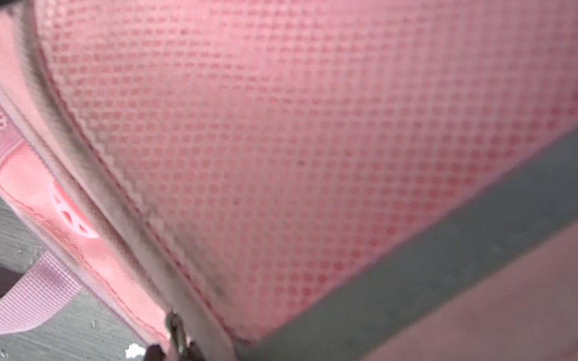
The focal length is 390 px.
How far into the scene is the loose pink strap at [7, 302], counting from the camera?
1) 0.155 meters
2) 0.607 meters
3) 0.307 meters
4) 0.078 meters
1
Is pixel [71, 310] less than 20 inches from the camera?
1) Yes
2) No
1
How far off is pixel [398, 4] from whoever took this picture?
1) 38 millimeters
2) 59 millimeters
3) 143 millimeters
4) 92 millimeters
2
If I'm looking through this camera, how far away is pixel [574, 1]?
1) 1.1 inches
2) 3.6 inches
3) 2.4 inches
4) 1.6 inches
3
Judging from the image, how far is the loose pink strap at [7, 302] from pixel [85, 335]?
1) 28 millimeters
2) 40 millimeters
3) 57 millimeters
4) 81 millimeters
2
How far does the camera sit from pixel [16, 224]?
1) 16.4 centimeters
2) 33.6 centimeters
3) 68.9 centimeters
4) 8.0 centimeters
1
